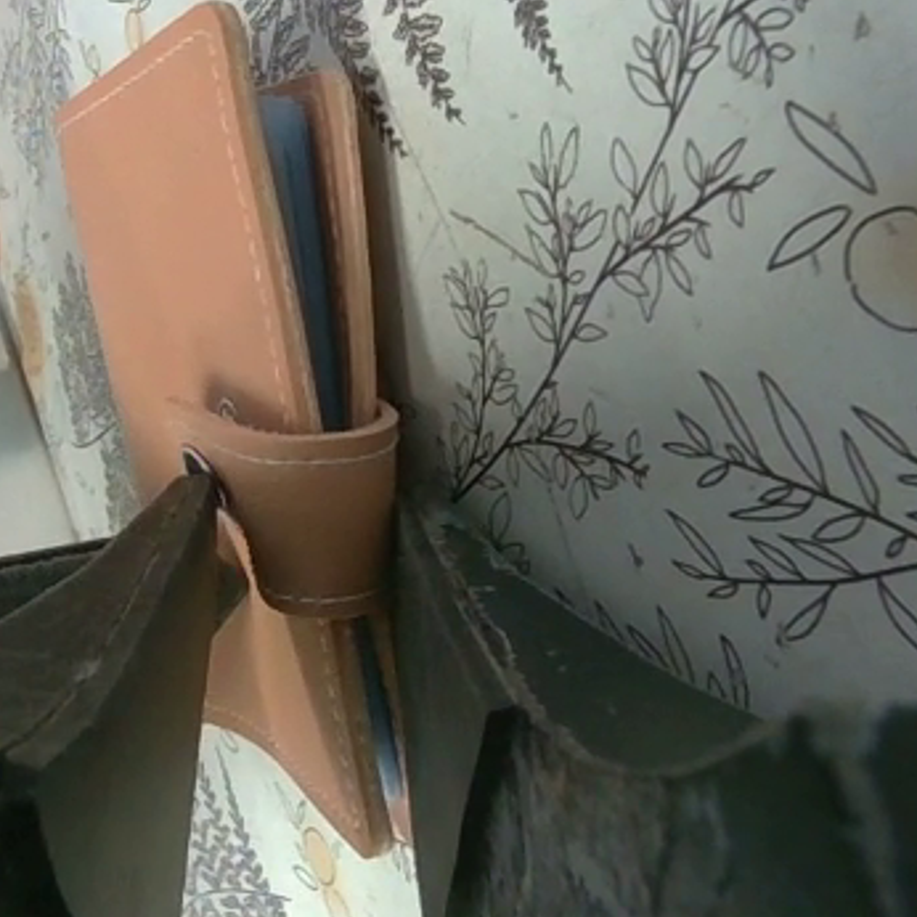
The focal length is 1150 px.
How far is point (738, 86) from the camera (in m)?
0.092
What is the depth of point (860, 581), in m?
0.091
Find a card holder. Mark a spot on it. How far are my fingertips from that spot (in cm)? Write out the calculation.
Where the fingertips would meet: at (304, 509), depth ~ 14.9 cm
Card holder: at (170, 181), depth ~ 15.5 cm
Ahead = object depth - fingertip depth = 15.5 - 14.9 = 0.6 cm
Right of the fingertips ~ -1.8 cm
Down from the fingertips ~ -4.4 cm
Total distance = sqrt(ahead**2 + right**2 + down**2) = sqrt(0.6**2 + (-1.8)**2 + (-4.4)**2) = 4.8 cm
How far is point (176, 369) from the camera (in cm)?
16.6
